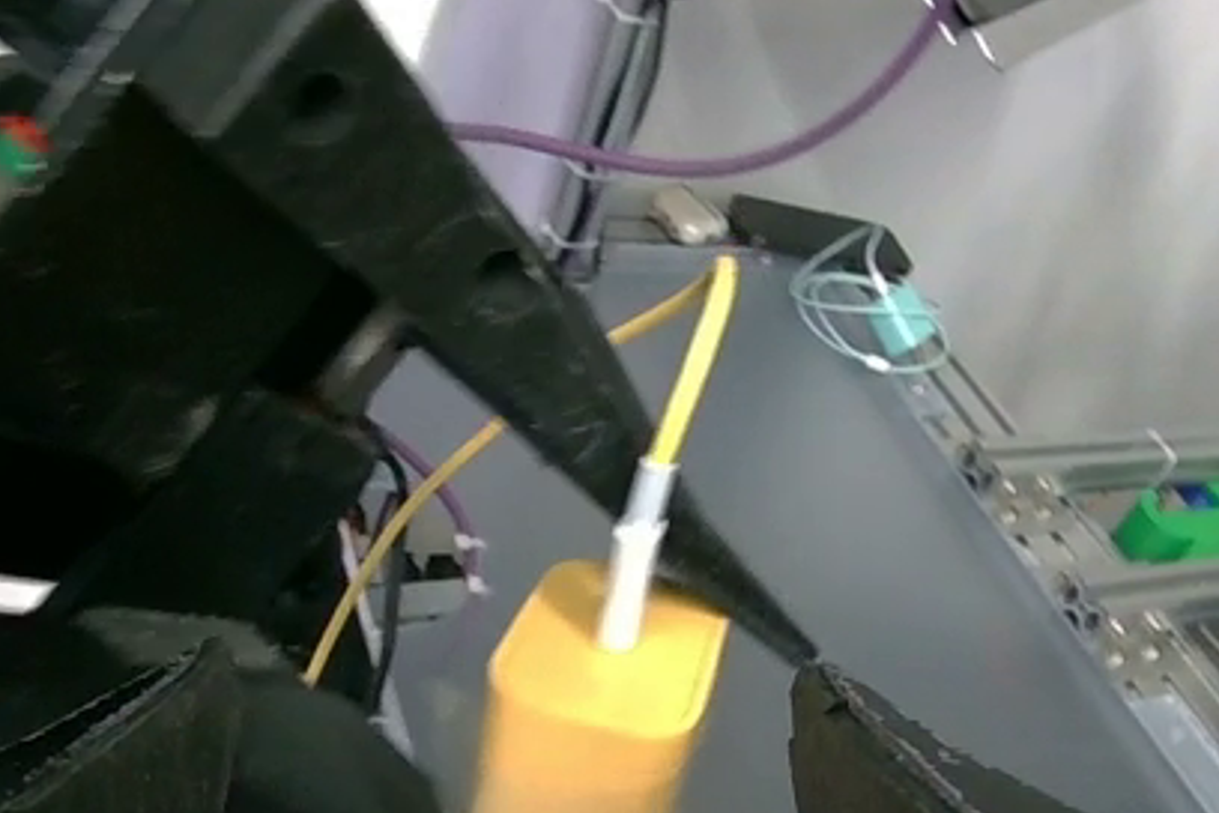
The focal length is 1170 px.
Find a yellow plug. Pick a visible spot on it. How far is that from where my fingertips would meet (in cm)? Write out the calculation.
Where the fingertips would meet: at (510, 682), depth ≈ 14.9 cm
Yellow plug: at (593, 730), depth ≈ 14.3 cm
Ahead = object depth - fingertip depth = 14.3 - 14.9 = -0.6 cm
Right of the fingertips ≈ 1.0 cm
Down from the fingertips ≈ 0.5 cm
Straight-line distance = √(ahead² + right² + down²) = √((-0.6)² + 1.0² + 0.5²) = 1.3 cm
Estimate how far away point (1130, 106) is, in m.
1.091
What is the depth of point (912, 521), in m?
0.745
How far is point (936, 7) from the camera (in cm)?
51.9
